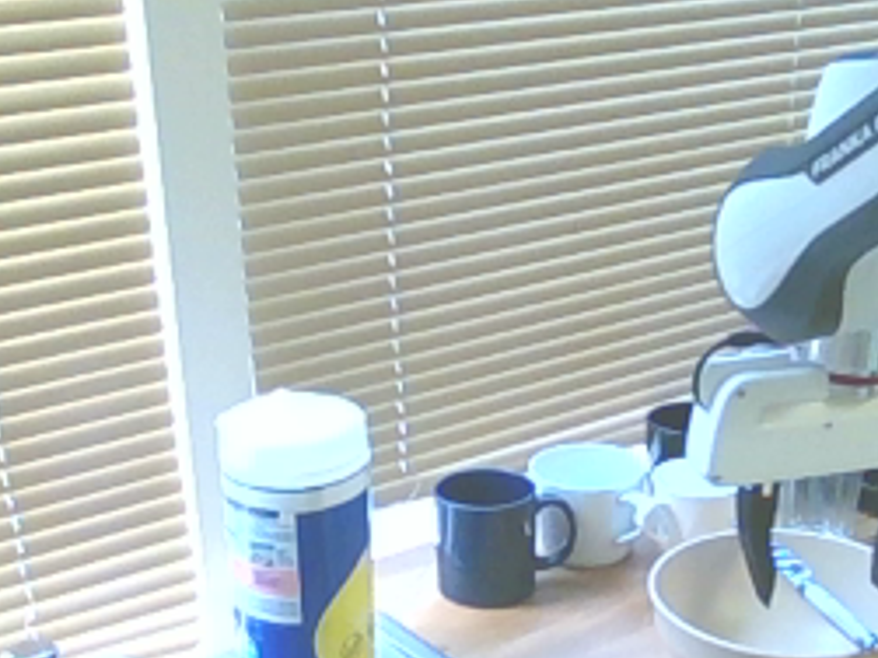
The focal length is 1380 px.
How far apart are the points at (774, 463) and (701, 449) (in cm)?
4.9
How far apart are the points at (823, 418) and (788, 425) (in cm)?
2.3
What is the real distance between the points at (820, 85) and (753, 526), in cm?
26.9
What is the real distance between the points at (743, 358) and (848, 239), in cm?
20.7
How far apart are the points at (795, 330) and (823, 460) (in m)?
0.192
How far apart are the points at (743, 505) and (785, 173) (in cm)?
27.9
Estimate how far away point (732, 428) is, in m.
0.832
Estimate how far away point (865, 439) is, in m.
0.853
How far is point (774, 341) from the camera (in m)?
0.706
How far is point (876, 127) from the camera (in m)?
0.594
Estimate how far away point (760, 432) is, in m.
0.837
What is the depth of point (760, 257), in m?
0.676
